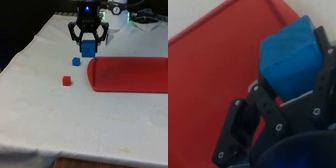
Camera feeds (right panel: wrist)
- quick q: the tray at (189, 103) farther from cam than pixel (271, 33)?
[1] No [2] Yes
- 2
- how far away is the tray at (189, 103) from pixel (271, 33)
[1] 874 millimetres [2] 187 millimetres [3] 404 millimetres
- 2
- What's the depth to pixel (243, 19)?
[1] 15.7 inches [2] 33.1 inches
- 1
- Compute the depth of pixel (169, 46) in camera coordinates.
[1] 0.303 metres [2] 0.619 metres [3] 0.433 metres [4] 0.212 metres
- 3
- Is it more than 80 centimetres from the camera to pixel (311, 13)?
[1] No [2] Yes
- 1
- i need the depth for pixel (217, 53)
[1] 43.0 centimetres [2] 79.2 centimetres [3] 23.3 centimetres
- 1
